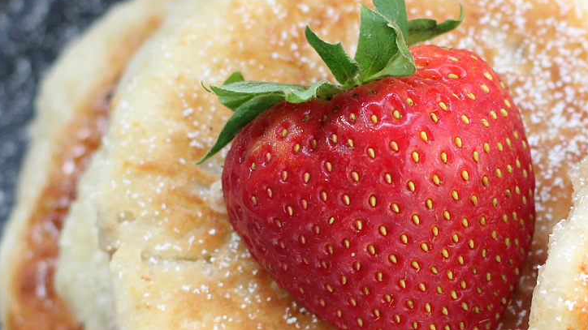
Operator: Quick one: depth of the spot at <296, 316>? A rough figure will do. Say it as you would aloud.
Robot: Ten inches.
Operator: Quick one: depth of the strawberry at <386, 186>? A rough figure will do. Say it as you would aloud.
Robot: Nine inches.
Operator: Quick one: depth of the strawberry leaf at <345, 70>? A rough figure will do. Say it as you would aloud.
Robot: Nine inches.
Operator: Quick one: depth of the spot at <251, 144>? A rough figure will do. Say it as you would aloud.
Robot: Nine inches.
